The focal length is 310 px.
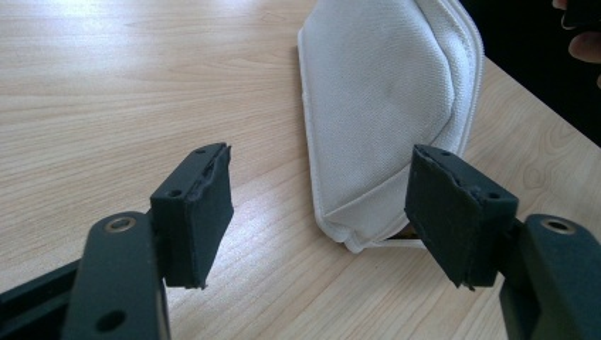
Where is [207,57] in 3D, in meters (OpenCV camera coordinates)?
(-0.073, -0.089, 0.242)

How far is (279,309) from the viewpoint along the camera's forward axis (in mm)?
149

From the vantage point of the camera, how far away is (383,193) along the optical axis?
0.445 feet

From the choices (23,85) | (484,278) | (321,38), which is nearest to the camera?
(484,278)

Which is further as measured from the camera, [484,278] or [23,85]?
[23,85]

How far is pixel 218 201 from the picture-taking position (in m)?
0.098

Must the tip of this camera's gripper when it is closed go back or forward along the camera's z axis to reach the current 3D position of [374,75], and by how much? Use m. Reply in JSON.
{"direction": "forward", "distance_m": 0.046}

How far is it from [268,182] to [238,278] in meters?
0.062

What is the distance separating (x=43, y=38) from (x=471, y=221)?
258mm

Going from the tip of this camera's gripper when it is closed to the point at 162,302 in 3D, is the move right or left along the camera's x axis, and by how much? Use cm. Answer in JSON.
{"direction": "left", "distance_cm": 3.0}

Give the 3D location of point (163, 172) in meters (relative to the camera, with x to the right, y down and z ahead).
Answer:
(-0.076, 0.001, 0.171)

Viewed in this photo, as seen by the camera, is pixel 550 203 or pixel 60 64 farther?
pixel 550 203

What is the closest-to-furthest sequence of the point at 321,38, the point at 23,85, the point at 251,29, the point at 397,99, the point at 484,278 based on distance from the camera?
1. the point at 484,278
2. the point at 397,99
3. the point at 23,85
4. the point at 321,38
5. the point at 251,29

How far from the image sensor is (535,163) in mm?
328

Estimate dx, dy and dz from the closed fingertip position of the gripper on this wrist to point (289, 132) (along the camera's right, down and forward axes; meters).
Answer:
(-0.013, -0.023, 0.117)

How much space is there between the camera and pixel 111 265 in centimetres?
6.1

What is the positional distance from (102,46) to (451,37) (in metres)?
0.218

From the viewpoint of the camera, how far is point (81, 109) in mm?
176

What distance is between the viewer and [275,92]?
9.65 inches

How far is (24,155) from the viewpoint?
15.1cm

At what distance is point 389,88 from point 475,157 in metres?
0.200

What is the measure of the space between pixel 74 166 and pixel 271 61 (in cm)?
17.1

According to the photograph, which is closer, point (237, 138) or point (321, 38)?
point (237, 138)

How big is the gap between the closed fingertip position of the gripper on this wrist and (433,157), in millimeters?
38

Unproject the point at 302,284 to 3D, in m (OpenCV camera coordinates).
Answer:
(0.001, 0.060, 0.161)

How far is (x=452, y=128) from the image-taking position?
10.9cm

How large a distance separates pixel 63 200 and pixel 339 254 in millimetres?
144
